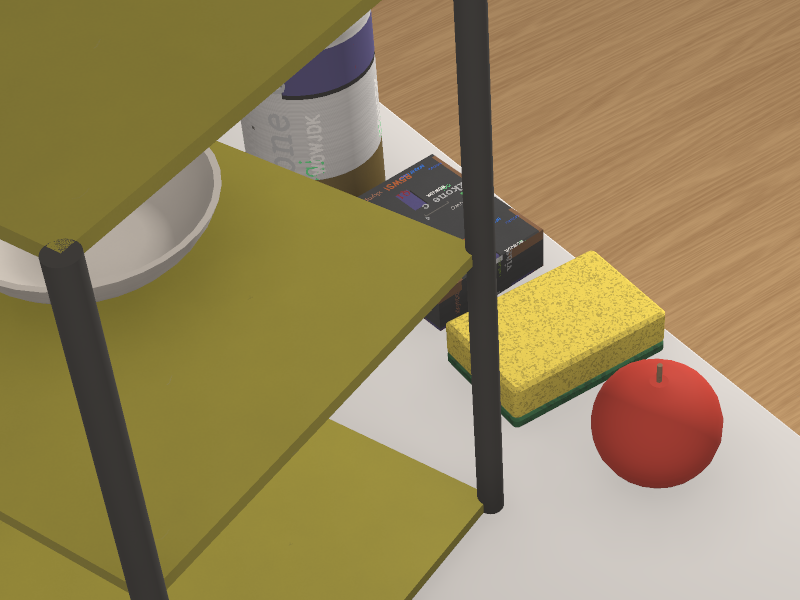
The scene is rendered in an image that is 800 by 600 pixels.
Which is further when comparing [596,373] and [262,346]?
[596,373]

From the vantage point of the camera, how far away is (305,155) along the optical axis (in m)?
0.935

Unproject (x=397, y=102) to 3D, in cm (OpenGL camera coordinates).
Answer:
(-0.4, 28.6, -255.0)

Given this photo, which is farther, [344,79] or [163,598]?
[344,79]

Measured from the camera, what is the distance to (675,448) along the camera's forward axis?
31.12 inches

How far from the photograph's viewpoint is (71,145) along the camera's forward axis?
20.77 inches

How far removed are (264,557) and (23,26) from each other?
12.33 inches

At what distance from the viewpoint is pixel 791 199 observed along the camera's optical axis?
233.9 centimetres

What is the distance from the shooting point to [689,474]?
0.803 m

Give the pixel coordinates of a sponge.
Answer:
(563,335)

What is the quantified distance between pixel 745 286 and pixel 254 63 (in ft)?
5.703

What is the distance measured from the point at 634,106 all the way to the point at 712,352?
503 mm

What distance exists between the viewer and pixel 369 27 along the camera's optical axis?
3.001 ft

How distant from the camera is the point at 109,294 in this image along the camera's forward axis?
0.679m

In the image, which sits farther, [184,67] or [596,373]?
[596,373]

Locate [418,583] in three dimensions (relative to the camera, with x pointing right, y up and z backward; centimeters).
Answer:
(0.8, -12.7, -78.8)

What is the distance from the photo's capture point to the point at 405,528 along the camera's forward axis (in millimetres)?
810

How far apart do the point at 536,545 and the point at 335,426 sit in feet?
0.392
